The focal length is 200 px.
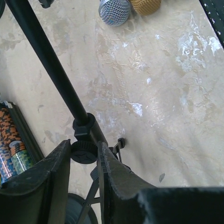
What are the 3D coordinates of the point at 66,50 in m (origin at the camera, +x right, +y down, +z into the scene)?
(-0.093, -0.124, 0.397)

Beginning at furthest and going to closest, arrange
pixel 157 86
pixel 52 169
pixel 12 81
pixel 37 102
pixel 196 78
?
pixel 12 81 > pixel 37 102 > pixel 157 86 > pixel 196 78 > pixel 52 169

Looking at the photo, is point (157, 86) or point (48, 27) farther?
point (48, 27)

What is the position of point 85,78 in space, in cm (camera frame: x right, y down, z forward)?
(-5.0, -6.3, 37.2)

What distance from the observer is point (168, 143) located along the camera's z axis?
306 millimetres

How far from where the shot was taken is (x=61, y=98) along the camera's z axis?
393 millimetres

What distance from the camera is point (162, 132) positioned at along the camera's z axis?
0.311 metres

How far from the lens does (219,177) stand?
0.908ft

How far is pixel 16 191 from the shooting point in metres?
0.062

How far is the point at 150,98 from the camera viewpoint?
322mm

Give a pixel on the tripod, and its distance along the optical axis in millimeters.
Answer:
[83,126], 153 millimeters

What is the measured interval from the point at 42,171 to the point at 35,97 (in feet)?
1.197

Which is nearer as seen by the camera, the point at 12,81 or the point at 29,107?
the point at 29,107

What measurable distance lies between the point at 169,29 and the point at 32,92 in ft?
0.969

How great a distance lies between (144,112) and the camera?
1.063ft

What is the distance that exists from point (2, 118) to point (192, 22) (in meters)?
0.385

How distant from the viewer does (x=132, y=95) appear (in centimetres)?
33.4

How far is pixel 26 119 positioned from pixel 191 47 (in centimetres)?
34.5
